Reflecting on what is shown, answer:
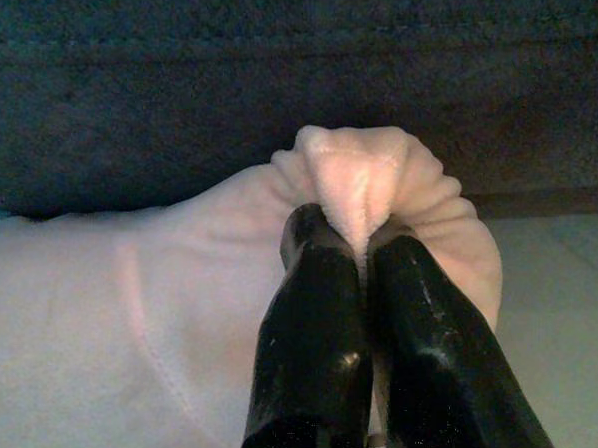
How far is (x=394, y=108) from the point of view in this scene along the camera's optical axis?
0.097m

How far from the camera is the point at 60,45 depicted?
88 millimetres

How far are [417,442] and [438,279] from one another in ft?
0.082

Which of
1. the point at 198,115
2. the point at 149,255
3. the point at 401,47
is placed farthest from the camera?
the point at 149,255

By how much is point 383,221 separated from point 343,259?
22 millimetres

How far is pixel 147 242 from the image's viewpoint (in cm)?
12.9

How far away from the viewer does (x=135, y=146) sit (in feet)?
0.386

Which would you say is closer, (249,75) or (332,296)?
(332,296)

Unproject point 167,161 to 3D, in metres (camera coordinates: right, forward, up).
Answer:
(-0.039, 0.121, 0.019)

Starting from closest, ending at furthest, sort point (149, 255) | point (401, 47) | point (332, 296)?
point (332, 296) → point (401, 47) → point (149, 255)

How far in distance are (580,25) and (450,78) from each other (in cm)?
2.6

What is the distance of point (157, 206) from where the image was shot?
0.458ft

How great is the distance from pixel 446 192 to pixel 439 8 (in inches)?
1.91

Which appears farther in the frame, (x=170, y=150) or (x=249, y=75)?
(x=170, y=150)

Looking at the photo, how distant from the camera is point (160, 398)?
0.116m

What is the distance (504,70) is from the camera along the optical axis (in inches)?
3.60

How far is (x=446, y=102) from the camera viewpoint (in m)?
0.098

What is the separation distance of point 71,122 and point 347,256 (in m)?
0.087

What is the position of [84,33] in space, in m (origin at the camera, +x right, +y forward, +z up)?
(-0.046, 0.085, 0.041)

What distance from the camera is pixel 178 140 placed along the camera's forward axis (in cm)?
11.4

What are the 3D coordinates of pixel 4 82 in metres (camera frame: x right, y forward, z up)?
(-0.071, 0.097, 0.034)

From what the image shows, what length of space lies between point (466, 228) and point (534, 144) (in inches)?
1.35

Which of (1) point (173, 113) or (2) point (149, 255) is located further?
(2) point (149, 255)
